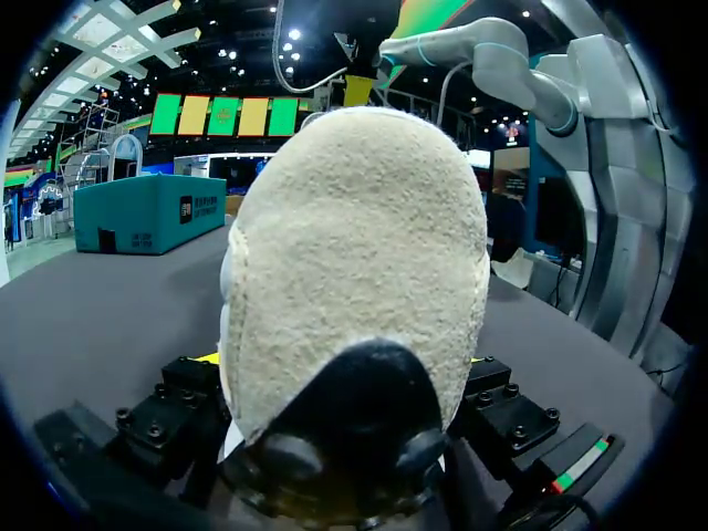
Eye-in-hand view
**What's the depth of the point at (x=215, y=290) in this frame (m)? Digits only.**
0.227

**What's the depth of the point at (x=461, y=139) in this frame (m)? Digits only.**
2.253

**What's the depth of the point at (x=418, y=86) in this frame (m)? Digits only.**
3.855

